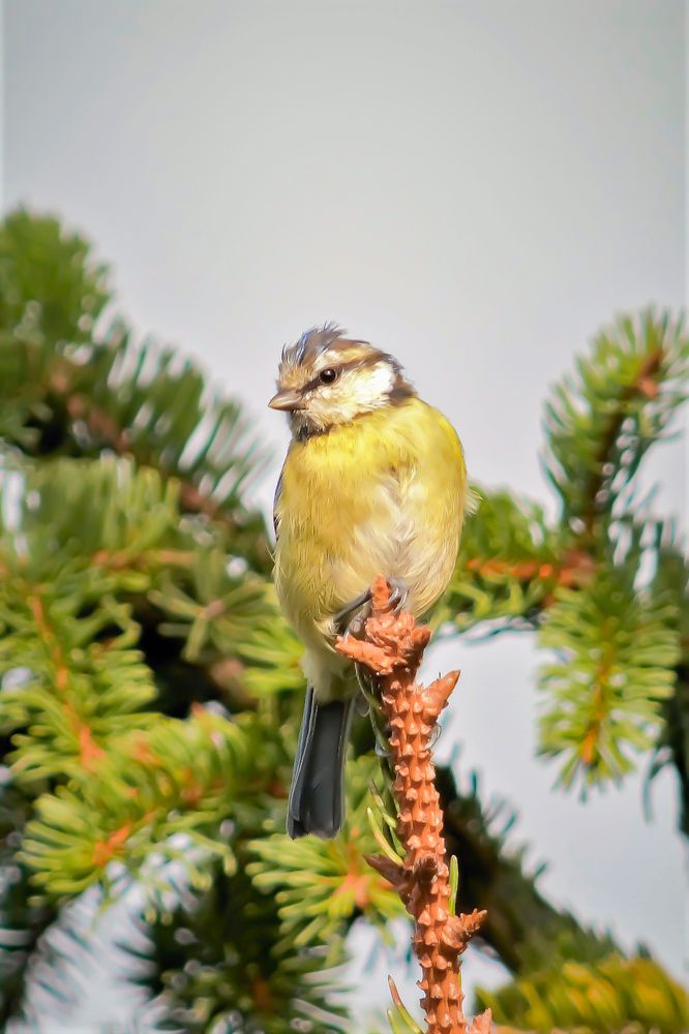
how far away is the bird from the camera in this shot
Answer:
Approx. 37.7 cm.
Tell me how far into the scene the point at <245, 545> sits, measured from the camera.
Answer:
Approx. 41.0 cm.
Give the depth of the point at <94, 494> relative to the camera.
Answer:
Approx. 36.3 cm.
